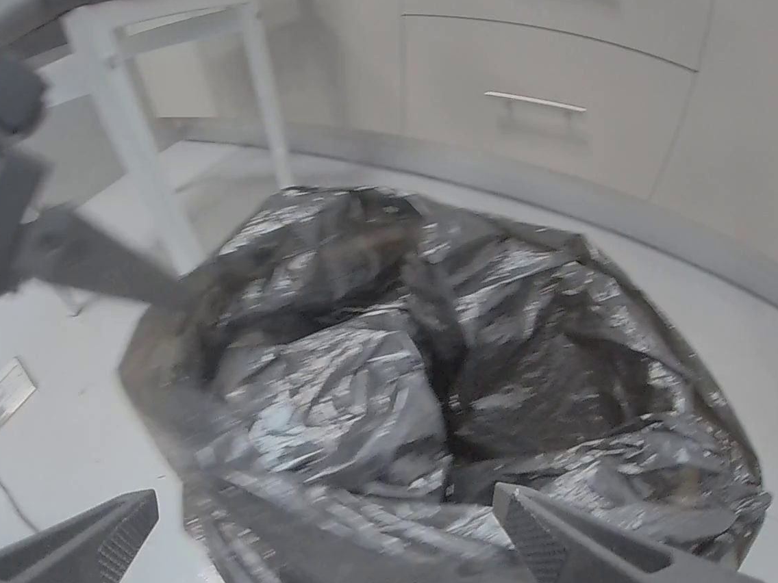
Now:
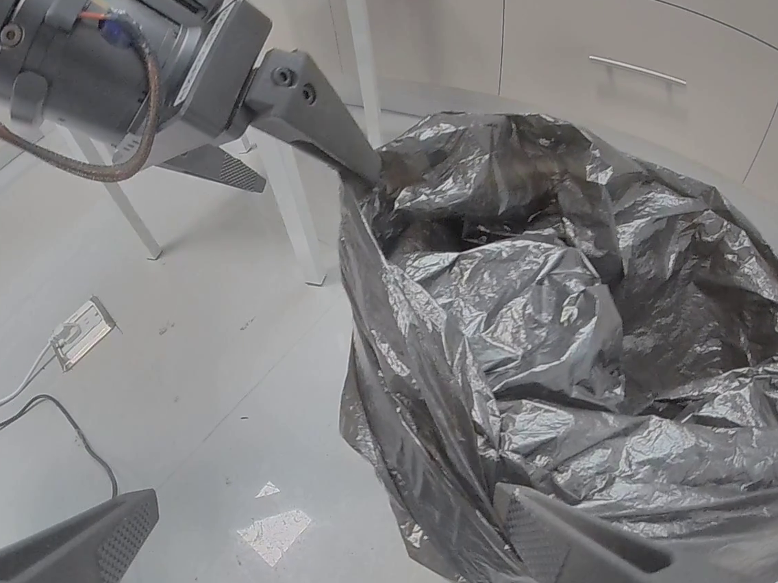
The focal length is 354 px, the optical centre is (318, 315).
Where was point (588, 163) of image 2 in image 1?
[423, 238]
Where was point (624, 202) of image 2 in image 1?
[472, 267]
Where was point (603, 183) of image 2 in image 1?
[437, 260]
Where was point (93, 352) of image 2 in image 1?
[18, 415]
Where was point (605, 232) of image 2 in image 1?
[444, 308]
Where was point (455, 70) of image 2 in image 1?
[361, 111]
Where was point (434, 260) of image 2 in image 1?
[262, 357]
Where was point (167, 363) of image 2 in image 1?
[87, 425]
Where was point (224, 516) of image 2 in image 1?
[149, 574]
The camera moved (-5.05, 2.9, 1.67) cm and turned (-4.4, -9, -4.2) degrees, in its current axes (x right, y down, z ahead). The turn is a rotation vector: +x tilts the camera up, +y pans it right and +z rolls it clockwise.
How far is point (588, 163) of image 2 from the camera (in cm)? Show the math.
Match in image 1: (423, 238)
Lens distortion: too large to triangulate
Depth: about 14.2 cm
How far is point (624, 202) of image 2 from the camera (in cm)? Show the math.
Match in image 1: (472, 267)
Lens distortion: too large to triangulate
Depth: about 14.1 cm
